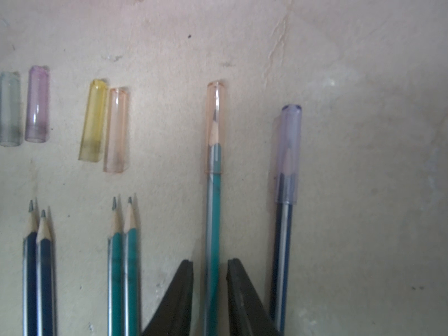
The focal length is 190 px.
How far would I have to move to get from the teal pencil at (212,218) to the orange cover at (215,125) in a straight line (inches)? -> About 1.9 inches
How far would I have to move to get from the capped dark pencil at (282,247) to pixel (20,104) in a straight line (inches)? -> About 7.4 inches
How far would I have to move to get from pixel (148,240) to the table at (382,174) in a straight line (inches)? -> About 5.0 inches
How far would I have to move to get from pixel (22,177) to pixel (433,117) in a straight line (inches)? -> About 9.5 inches
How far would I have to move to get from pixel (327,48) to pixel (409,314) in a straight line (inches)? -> About 5.1 inches
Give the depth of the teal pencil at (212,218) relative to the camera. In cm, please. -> About 10.2 centimeters
